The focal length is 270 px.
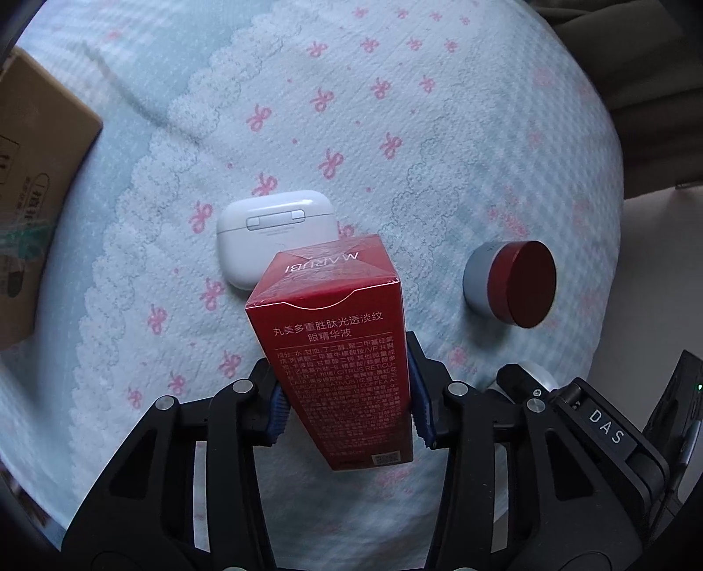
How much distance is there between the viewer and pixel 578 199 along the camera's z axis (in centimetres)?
19.7

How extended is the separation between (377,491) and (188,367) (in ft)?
0.524

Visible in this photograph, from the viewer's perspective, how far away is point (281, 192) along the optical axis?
0.130 metres

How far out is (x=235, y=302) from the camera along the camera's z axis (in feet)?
0.417

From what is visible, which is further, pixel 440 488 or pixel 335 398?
pixel 440 488

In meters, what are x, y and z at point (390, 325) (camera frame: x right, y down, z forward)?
(0.011, 0.016, 0.072)

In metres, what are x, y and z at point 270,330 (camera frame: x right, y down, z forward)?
(-0.022, 0.017, 0.071)

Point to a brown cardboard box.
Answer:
[31, 185]

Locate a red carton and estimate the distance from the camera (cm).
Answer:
(338, 347), 7.3 cm

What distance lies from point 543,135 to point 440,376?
0.238 m

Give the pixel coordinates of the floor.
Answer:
(659, 264)

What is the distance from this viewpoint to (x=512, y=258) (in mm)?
130

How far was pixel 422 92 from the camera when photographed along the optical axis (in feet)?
0.480

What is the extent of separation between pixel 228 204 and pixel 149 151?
2.43 inches

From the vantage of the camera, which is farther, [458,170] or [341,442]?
[458,170]

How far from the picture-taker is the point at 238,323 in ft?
0.419

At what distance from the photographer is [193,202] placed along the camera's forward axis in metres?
0.118

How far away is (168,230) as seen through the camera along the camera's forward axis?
0.379 ft

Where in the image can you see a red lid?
(512, 283)

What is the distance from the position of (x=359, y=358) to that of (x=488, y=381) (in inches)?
5.91
